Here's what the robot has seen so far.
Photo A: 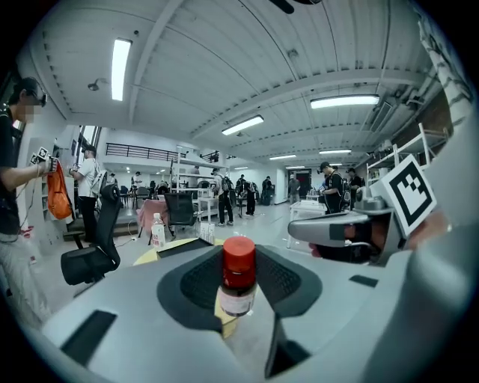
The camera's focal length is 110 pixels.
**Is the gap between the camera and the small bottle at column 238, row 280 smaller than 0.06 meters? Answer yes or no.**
no

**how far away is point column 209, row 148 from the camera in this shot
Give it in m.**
3.98

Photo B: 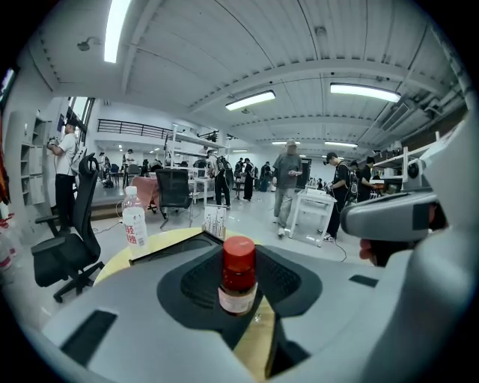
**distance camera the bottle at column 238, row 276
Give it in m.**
0.09

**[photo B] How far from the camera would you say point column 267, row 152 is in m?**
4.77

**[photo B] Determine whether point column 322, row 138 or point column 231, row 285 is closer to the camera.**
point column 231, row 285

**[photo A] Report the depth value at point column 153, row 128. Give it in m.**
2.49

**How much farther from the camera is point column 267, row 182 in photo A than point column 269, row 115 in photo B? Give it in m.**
2.00

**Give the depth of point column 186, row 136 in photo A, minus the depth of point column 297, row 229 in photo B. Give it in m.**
1.20

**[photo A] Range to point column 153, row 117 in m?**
2.17

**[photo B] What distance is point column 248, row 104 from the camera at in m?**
2.02

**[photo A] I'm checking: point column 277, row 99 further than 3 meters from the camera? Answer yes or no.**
no

